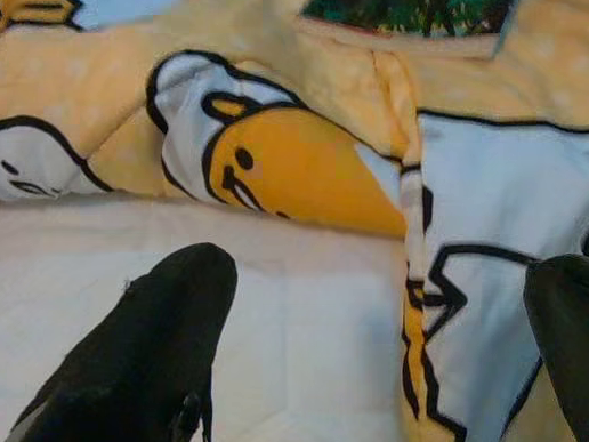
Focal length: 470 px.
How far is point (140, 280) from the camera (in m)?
0.080
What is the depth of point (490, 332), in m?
0.222
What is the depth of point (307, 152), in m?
0.242
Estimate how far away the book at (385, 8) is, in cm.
30.9
